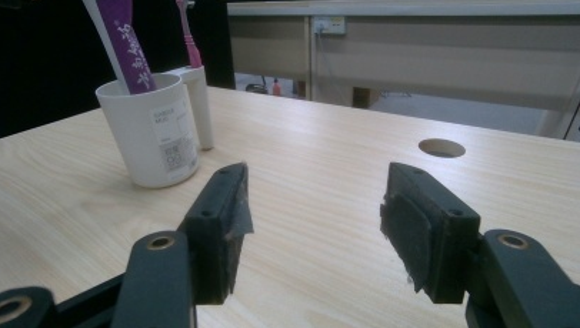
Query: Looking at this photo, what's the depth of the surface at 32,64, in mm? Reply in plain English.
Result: Seen from the camera, the surface at 32,64 lies at a depth of 785 mm.
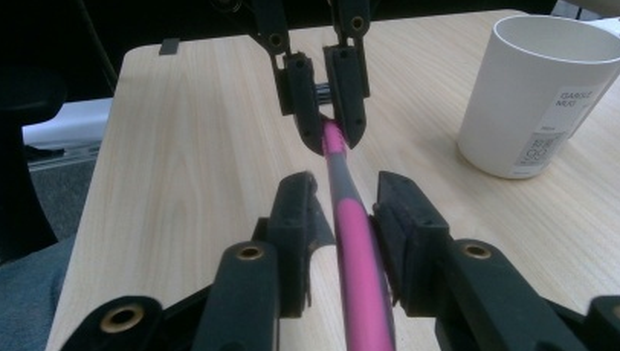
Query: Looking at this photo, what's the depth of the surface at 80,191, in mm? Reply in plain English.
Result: Seen from the camera, the surface at 80,191 lies at a depth of 1055 mm.
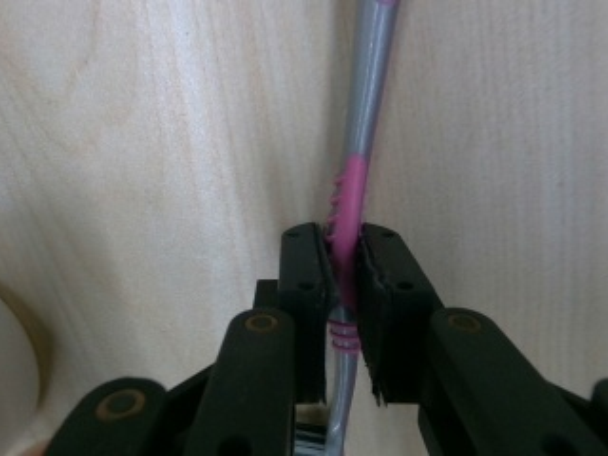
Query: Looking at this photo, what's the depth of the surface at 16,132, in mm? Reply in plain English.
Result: Seen from the camera, the surface at 16,132 lies at a depth of 99 mm.
